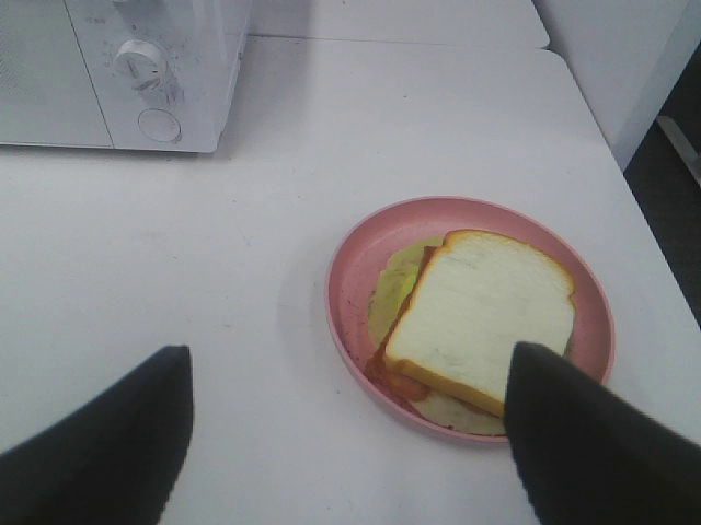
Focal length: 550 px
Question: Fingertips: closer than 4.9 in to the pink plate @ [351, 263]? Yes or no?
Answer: no

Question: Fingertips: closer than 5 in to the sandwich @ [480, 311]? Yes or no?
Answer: no

